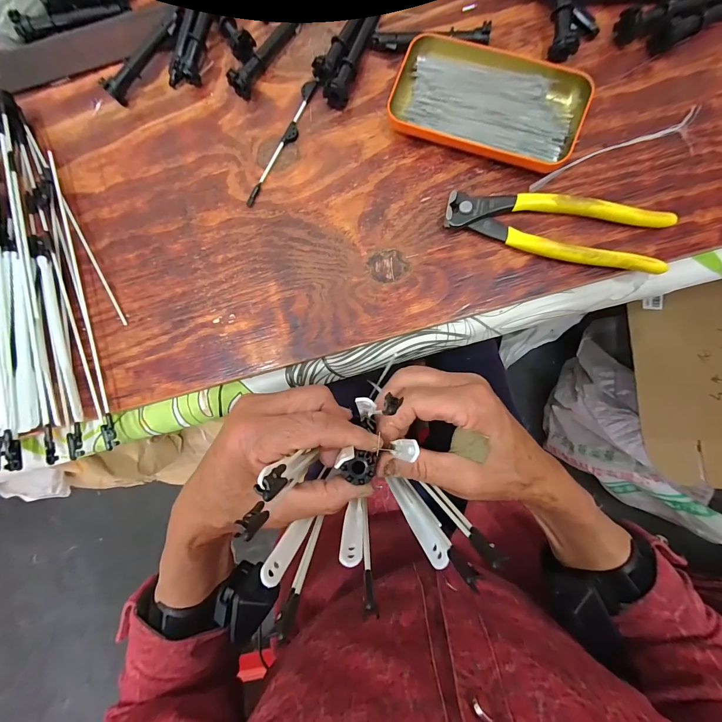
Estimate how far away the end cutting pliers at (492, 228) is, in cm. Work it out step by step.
Edge pixels: (449, 196), (670, 227)
True size across the line of sight ~ 17.3 cm
Apparent size = sqrt((670 - 449)**2 + (227 - 196)**2) = 223 px
Focal length ~ 330 px
Distance = focal length * true size / apparent size = 330 * 17.3 / 223 = 25.6 cm
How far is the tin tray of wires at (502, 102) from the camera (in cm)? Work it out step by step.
Edge pixels: (397, 76), (582, 128)
True size across the line of sight ~ 15.3 cm
Apparent size = sqrt((582 - 397)**2 + (128 - 76)**2) = 192 px
Distance = focal length * true size / apparent size = 330 * 15.3 / 192 = 26.3 cm
